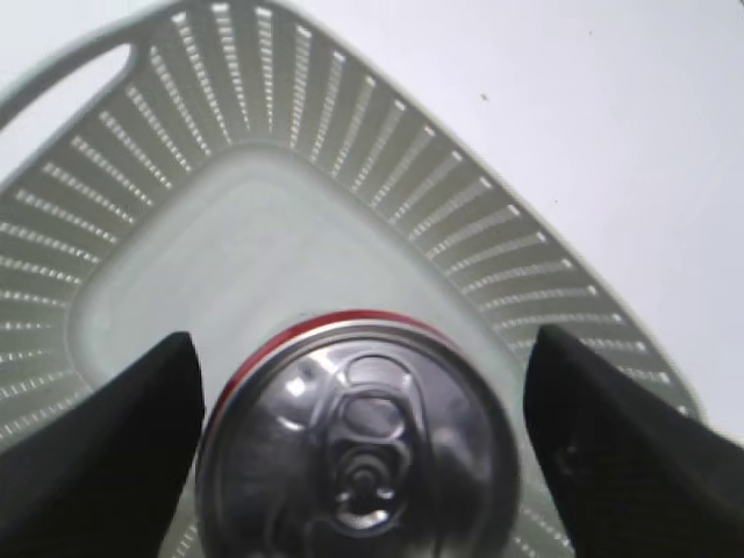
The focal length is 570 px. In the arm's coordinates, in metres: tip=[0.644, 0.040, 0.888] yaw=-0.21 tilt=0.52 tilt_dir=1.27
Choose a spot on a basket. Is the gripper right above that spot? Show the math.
Basket: at (249, 185)
Spot straight below the gripper: (350, 343)
Offset right in the image ≈ -0.040 m
Offset up in the image ≈ 0.064 m
Image right, in the arm's axes = (cos(yaw), sin(yaw)) = (cos(-0.21), sin(-0.21)) = (0.978, -0.208)
Image up, in the arm's axes = (-sin(yaw), cos(yaw)) = (0.208, 0.978)
Move = offset right × image right + offset up × image up = -0.040 × (0.978, -0.208) + 0.064 × (0.208, 0.978) = (-0.026, 0.071) m
Goal = tip + move = (0.644, 0.040) + (-0.026, 0.071) = (0.618, 0.111) m
Length of the move = √((-0.026)² + 0.071²) = 0.076 m
Lined up (within 0.02 m)? 0.076 ≥ 0.02, so no
